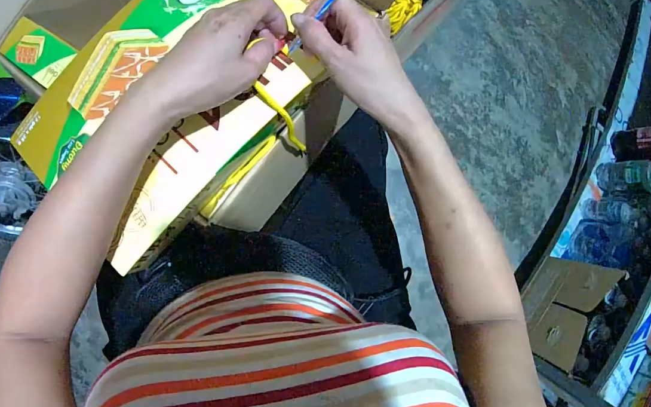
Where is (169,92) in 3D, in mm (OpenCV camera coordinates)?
(-104, -80, 232)

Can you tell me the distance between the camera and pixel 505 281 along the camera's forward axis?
0.303 m

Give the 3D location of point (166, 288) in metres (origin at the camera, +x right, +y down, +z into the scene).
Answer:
(-0.187, 0.098, 0.398)

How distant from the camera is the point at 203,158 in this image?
30.3 centimetres

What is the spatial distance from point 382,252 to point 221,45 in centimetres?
33.3

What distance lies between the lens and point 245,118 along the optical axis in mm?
308

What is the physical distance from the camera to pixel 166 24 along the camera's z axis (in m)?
0.305

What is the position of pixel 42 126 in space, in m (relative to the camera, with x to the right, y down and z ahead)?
(-0.276, -0.091, 0.285)

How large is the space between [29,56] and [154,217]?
12.78 inches

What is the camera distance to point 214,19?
24.1cm

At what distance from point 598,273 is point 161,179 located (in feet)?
3.149

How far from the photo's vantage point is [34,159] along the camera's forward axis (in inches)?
11.10

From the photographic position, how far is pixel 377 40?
26.8 centimetres

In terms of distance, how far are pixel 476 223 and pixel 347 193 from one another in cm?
22.0

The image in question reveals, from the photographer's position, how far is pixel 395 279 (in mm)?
478

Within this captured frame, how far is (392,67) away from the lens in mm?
275

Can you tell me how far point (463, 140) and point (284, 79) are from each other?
3.021 ft
